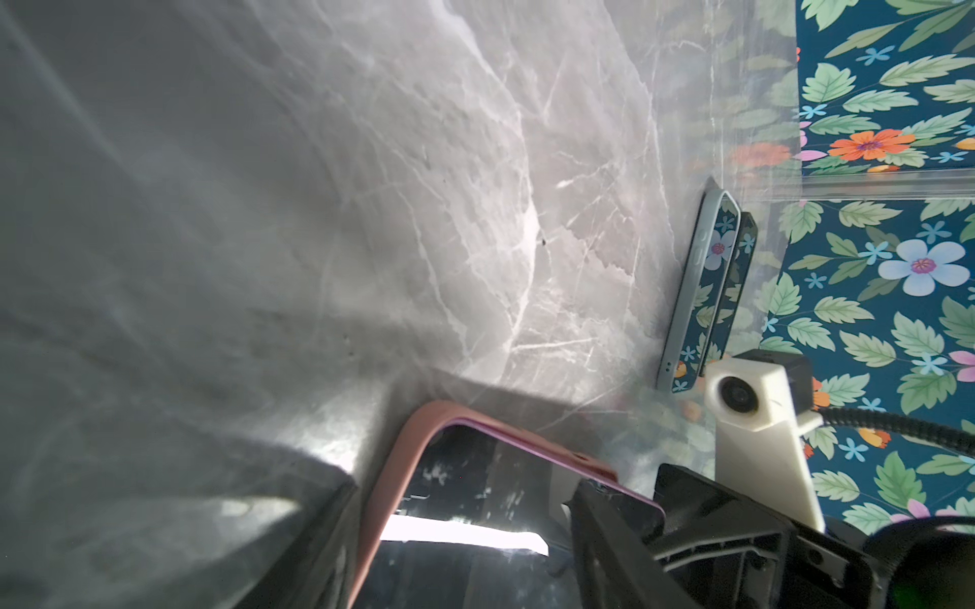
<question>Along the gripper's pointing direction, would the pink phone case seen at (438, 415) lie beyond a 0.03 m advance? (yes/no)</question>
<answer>No</answer>
